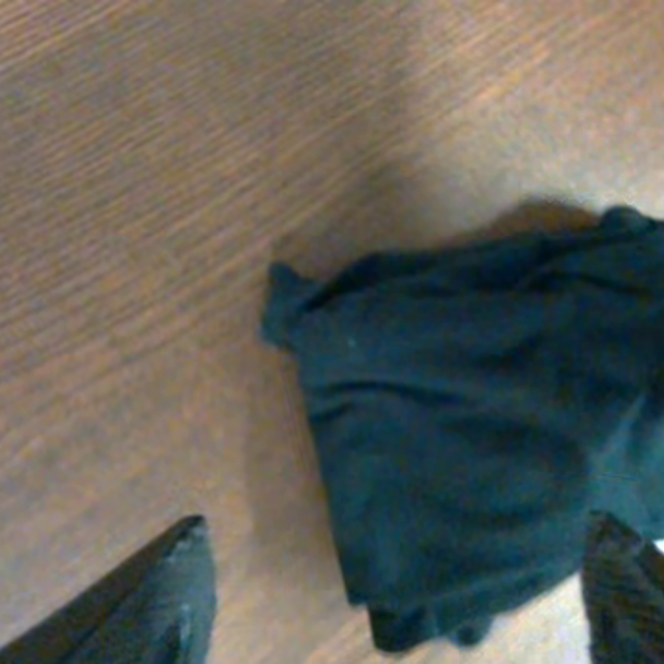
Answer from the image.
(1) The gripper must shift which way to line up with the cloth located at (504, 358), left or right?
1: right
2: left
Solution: 1
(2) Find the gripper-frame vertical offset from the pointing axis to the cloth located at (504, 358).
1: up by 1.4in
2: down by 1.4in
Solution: 2
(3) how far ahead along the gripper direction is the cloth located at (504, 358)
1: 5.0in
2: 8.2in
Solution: 1
